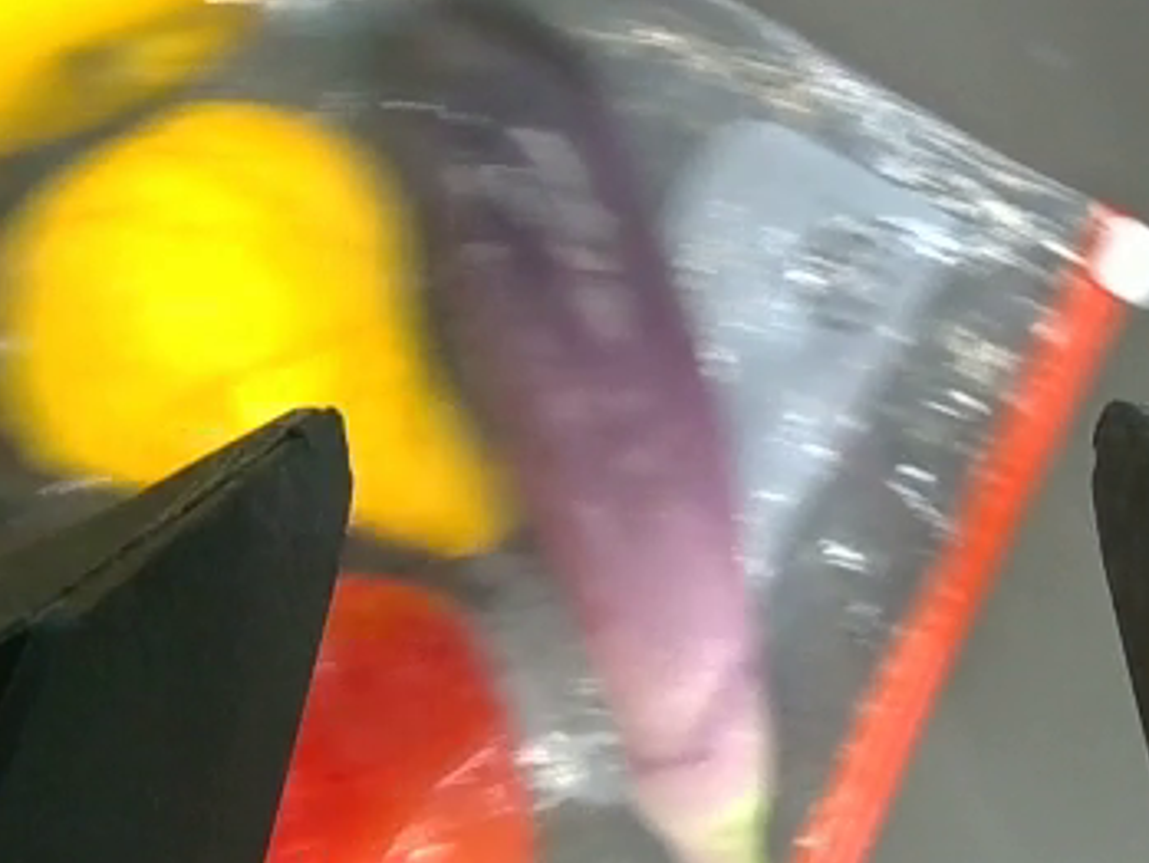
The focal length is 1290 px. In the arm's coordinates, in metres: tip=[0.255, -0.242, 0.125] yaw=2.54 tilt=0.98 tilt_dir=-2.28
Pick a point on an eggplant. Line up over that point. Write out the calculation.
Eggplant: pixel (571, 334)
Where the gripper would land: (654, 424)
Gap right in the picture ≈ -0.015 m
Gap up in the picture ≈ 0.015 m
Picture right, in the arm's axes = (cos(yaw), sin(yaw)) = (cos(2.54), sin(2.54)) = (-0.824, 0.566)
Picture up, in the arm's axes = (-sin(yaw), cos(yaw)) = (-0.566, -0.824)
Move = gap right × picture right + gap up × picture up = -0.015 × (-0.824, 0.566) + 0.015 × (-0.566, -0.824) = (0.004, -0.021) m
Target = tip + move = (0.255, -0.242) + (0.004, -0.021) = (0.259, -0.263) m
Distance to move = √(0.004² + (-0.021)²) = 0.021 m
Lined up before moving (within 0.02 m)? 0.021 ≥ 0.02, so no
